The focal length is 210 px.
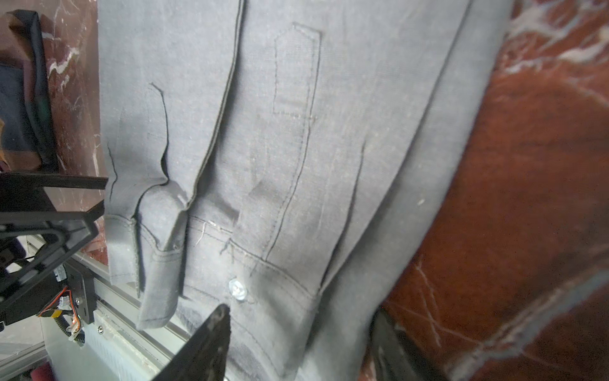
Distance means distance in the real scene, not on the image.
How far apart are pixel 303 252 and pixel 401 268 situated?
1.57 inches

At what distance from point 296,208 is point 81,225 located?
0.422ft

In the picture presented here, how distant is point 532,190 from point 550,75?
1.21 inches

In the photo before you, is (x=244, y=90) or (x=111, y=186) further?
(x=111, y=186)

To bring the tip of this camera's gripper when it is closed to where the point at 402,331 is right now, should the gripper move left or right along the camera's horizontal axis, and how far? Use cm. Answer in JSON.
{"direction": "right", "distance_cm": 3.9}

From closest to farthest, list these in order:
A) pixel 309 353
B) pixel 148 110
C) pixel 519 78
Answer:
pixel 519 78 → pixel 309 353 → pixel 148 110

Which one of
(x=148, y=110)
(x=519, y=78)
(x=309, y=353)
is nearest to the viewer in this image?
(x=519, y=78)

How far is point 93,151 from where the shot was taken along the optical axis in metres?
0.24

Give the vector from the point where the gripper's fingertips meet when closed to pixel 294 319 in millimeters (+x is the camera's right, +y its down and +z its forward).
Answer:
(0, 3, 1)

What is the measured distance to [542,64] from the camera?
61 mm

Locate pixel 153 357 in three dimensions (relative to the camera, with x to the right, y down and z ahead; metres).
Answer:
(-0.147, 0.159, 0.221)

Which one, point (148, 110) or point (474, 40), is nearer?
point (474, 40)

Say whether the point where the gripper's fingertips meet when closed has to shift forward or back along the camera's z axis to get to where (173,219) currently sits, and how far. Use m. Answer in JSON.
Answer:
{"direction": "forward", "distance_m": 0.039}

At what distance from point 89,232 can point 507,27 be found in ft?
0.68

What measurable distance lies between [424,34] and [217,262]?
14.1cm

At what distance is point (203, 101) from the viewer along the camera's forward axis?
124mm

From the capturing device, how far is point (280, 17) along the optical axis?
0.310 ft

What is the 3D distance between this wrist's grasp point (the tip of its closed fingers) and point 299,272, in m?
0.02

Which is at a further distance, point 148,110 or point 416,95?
point 148,110

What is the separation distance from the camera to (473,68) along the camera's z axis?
0.07 meters

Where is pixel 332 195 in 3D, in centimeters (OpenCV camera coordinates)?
(1.5, 0.1, 8.8)

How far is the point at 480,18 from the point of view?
65 millimetres

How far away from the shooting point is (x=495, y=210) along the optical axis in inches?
2.77

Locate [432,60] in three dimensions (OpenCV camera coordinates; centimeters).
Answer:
(4.5, -4.0, 7.1)

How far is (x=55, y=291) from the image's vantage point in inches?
12.01

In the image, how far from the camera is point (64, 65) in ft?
0.84

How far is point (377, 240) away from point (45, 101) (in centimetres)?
46.0
